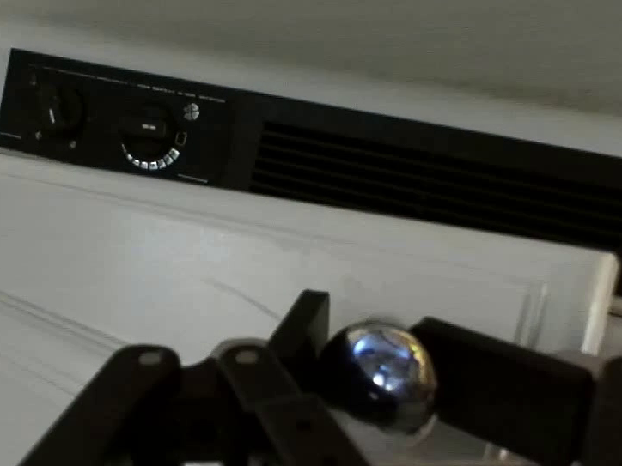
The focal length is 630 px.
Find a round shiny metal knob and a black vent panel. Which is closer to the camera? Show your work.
Round shiny metal knob: pixel (387, 374), depth ≈ 14.1 cm
Black vent panel: pixel (439, 180), depth ≈ 25.8 cm
Compare the depths: 14.1 < 25.8
Answer: round shiny metal knob
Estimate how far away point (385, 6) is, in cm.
23.0
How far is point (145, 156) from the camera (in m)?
0.303
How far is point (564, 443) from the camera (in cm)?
9.1
